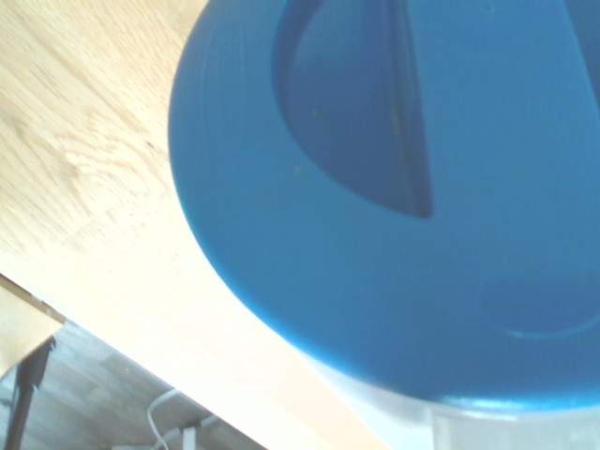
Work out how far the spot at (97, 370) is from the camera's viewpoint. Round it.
148 cm
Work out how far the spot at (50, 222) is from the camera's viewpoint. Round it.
36 cm
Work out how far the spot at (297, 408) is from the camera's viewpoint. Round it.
50 cm
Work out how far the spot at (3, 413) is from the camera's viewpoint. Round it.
150 cm
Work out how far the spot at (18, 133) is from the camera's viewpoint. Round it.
33 cm
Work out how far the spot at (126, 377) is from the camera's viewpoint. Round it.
151 cm
